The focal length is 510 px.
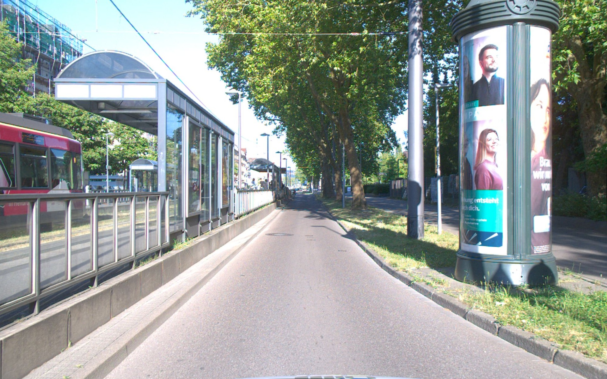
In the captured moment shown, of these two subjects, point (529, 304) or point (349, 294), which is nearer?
point (529, 304)

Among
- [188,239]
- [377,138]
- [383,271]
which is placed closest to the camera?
[188,239]

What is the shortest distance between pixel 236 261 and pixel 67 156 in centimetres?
1160

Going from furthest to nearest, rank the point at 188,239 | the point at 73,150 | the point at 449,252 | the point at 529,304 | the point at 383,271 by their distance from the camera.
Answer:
the point at 73,150 > the point at 449,252 > the point at 383,271 > the point at 188,239 > the point at 529,304

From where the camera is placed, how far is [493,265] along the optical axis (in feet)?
26.3

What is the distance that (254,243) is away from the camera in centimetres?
1493

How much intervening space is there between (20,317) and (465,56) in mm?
7490

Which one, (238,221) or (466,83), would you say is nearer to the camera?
(466,83)

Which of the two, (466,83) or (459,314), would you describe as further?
(466,83)

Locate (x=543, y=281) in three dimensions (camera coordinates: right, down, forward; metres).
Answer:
(3.26, 1.26, 7.07)

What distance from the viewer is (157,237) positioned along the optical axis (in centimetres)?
769

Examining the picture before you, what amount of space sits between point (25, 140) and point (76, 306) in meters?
12.0

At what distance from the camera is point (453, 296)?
7.18m

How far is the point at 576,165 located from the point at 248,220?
11025mm

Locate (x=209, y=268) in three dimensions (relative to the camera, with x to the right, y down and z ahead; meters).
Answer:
(-1.77, 1.40, 9.10)

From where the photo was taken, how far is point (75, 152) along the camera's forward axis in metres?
17.8

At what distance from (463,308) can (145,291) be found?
4.14m

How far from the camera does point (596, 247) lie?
38.6 ft

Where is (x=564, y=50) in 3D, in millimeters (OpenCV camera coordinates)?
(5388, -2734, 10759)

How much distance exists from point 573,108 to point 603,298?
47.0 feet

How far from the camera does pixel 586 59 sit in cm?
1676

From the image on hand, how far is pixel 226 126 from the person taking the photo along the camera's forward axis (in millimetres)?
14681

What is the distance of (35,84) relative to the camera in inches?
2072
